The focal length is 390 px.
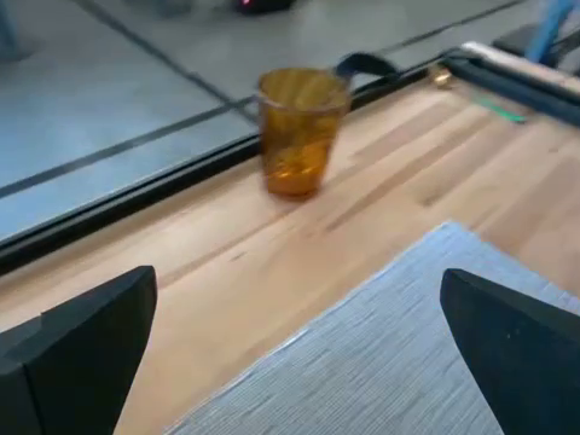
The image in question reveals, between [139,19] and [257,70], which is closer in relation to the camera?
[257,70]

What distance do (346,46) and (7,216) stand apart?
261.5 centimetres

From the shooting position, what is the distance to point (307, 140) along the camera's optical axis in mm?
394

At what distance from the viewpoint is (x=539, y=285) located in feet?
1.265

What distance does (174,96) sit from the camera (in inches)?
92.12

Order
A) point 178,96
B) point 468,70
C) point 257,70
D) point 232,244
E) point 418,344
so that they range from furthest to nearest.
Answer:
point 257,70 > point 178,96 > point 468,70 > point 232,244 > point 418,344

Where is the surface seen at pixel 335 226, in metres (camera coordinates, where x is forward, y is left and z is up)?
(0.419, -0.047, -0.010)

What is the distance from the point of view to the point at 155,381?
0.940 feet

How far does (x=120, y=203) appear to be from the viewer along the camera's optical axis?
394 mm

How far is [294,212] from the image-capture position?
0.428 m

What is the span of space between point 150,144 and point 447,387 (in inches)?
76.14

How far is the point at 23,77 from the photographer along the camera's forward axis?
2323 mm

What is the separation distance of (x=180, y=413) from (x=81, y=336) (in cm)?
23.7

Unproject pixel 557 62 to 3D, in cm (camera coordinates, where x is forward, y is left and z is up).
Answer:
(202.2, -134.3, 78.1)

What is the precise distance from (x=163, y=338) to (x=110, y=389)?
0.810 ft

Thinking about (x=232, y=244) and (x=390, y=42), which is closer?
(x=232, y=244)

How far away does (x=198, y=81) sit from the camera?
249.1cm

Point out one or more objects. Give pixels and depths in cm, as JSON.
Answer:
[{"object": "amber cup", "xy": [297, 128], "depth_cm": 38.4}]
